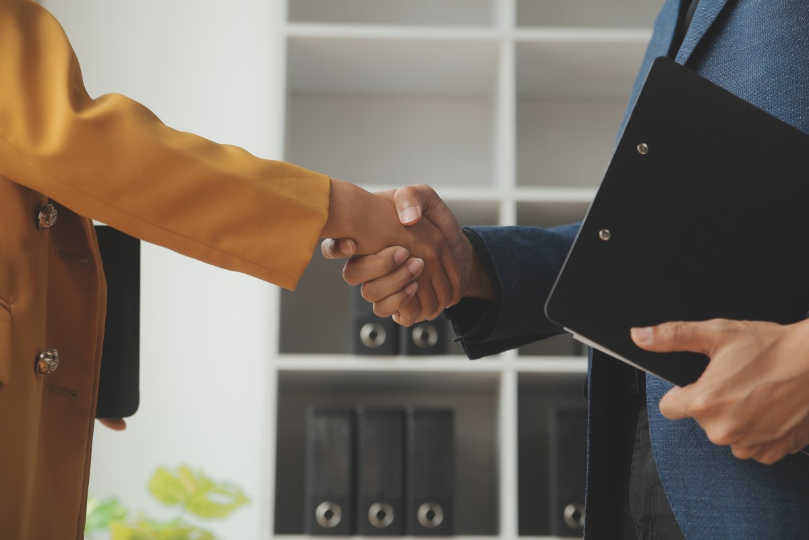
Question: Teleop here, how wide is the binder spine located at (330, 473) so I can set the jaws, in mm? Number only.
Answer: 107

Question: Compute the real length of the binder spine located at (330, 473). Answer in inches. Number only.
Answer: 11.1

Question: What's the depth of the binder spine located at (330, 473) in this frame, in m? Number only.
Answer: 2.660

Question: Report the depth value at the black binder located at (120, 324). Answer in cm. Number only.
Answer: 173.4

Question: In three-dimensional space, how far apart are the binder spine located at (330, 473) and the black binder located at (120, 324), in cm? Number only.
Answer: 103.3

